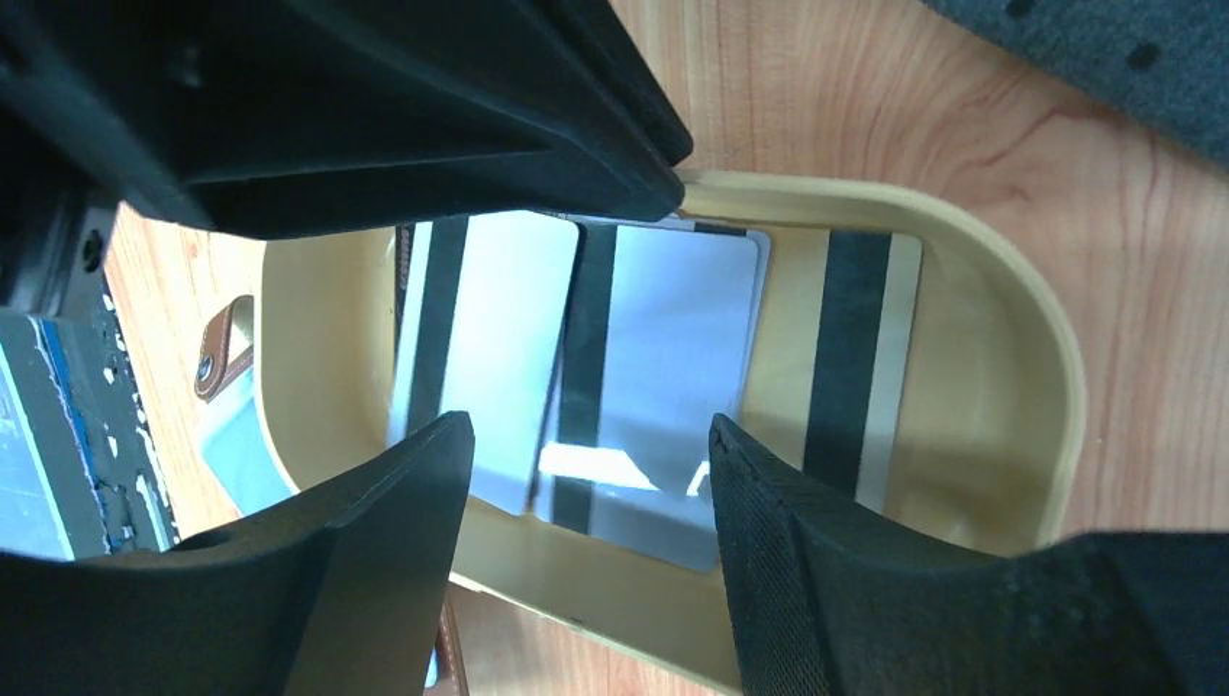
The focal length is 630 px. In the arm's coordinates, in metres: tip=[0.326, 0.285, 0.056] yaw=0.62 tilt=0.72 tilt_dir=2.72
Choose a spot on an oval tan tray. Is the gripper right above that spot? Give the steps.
Oval tan tray: pixel (992, 405)
Where the gripper would land: (617, 400)
Offset right in the image ≈ 0.086 m
Offset up in the image ≈ 0.010 m
Image right, in the arm's axes = (cos(yaw), sin(yaw)) = (cos(0.62), sin(0.62)) = (0.814, 0.581)
Image up, in the arm's axes = (-sin(yaw), cos(yaw)) = (-0.581, 0.814)
Move = offset right × image right + offset up × image up = 0.086 × (0.814, 0.581) + 0.010 × (-0.581, 0.814) = (0.064, 0.058) m
Target = tip + move = (0.326, 0.285) + (0.064, 0.058) = (0.390, 0.343) m
Length of the move = √(0.064² + 0.058²) = 0.086 m
Lined up (within 0.02 m)? 0.086 ≥ 0.02, so no
